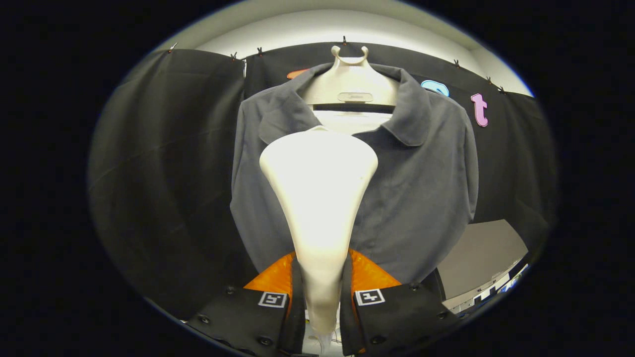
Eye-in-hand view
The camera is separated from the point at x=263, y=282 by 0.080 metres.
The distance from the point at x=365, y=283 to the point at x=326, y=282 is 0.039 metres.
The point at x=324, y=278 appears at a camera distance of 0.105 metres.
